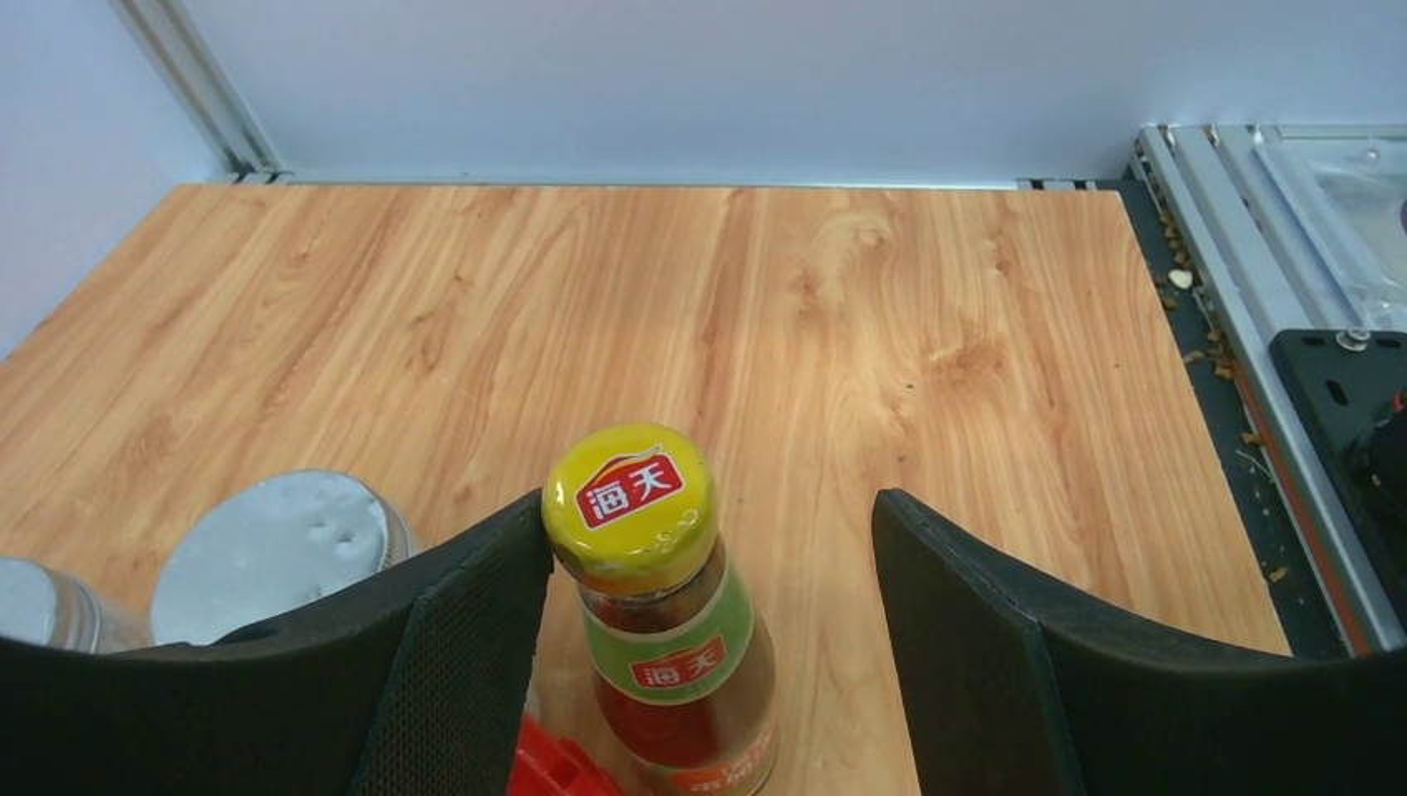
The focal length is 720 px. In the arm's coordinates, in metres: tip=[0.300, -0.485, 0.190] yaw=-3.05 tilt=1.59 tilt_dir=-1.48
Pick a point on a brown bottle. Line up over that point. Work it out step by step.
Brown bottle: pixel (684, 672)
Going straight down, the gripper lands at: (712, 494)
Error right in the image ≈ -0.011 m
Error up in the image ≈ -0.023 m
Image right, in the arm's axes = (cos(yaw), sin(yaw)) = (cos(-3.05), sin(-3.05)) = (-0.996, -0.091)
Image up, in the arm's axes = (-sin(yaw), cos(yaw)) = (0.091, -0.996)
Move = error right × image right + error up × image up = -0.011 × (-0.996, -0.091) + (-0.023) × (0.091, -0.996) = (0.009, 0.024) m
Goal = tip + move = (0.300, -0.485) + (0.009, 0.024) = (0.309, -0.461) m
Distance to move = √(0.009² + 0.024²) = 0.026 m
Lined up before the move (within 0.02 m)? 0.026 ≥ 0.02, so no
